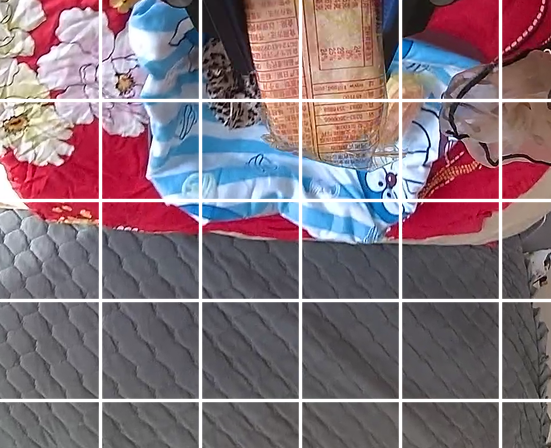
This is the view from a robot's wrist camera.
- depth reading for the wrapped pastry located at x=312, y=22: 8.1 centimeters
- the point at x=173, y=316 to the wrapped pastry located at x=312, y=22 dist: 58.2 centimeters
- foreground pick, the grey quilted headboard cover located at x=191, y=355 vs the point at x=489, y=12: The point at x=489, y=12
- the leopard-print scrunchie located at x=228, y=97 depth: 29.8 centimeters
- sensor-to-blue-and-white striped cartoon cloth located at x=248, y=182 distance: 37.9 centimeters
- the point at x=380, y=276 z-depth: 67.5 centimeters
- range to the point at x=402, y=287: 67.4 centimeters
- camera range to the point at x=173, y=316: 58.6 centimeters
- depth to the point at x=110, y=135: 35.7 centimeters
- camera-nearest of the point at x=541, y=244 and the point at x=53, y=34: The point at x=53, y=34
